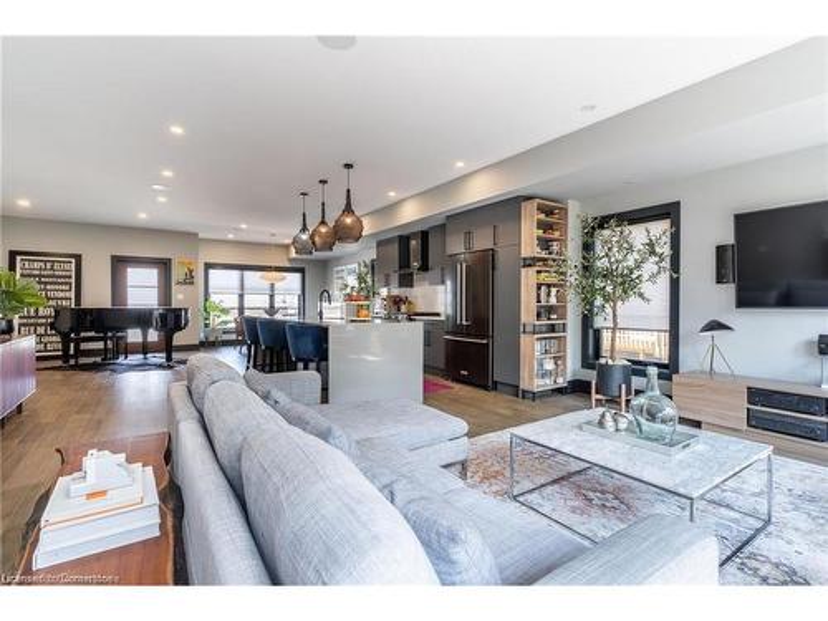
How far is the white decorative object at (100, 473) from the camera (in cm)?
144.9
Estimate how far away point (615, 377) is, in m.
3.03
